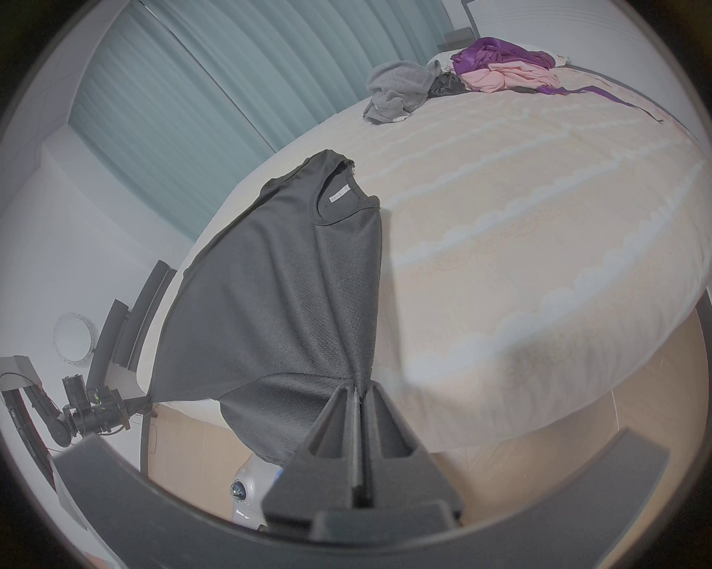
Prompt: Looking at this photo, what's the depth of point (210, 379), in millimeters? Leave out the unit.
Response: 172

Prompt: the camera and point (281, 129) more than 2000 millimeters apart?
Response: No.

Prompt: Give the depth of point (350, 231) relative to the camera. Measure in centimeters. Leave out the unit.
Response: 17

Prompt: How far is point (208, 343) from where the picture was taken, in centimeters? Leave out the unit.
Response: 21

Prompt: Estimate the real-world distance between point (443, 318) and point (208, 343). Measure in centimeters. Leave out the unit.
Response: 27

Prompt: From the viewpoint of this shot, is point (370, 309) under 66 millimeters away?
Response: No.

